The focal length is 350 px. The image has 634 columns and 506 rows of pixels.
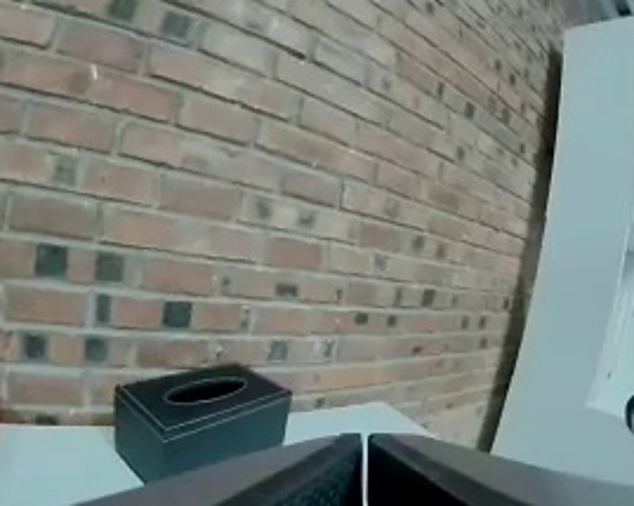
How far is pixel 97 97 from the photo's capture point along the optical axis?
41.2cm

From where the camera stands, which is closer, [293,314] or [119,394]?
[119,394]

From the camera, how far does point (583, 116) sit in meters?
0.85

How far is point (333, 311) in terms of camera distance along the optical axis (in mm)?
652

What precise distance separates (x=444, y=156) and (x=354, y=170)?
0.847 feet

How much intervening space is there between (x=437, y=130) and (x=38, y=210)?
2.408ft

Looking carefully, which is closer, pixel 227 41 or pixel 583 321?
pixel 227 41

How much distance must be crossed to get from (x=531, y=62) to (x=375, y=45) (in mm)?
659

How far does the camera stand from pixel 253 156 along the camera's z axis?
0.54 m

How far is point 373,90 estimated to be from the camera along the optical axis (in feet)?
2.08

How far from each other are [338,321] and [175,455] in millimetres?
385

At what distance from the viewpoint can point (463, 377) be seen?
91.6 centimetres

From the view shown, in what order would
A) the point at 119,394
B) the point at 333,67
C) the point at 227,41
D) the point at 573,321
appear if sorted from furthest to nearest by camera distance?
the point at 573,321 → the point at 333,67 → the point at 227,41 → the point at 119,394

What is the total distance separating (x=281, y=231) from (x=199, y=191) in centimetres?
14.5

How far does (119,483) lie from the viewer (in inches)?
13.57

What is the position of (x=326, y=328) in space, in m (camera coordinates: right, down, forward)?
(0.016, 0.140, 0.648)

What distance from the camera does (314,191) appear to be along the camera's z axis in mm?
598

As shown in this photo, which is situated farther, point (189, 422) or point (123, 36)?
point (123, 36)

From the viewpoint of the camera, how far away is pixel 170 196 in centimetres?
48.2

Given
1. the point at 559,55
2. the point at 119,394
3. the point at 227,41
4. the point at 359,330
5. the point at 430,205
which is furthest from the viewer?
the point at 559,55

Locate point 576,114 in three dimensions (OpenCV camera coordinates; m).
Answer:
(0.768, -0.430, 0.872)

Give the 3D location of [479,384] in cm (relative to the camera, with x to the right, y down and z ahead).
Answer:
(49.2, 40.6, 97.6)

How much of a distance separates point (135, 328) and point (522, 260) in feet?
3.44
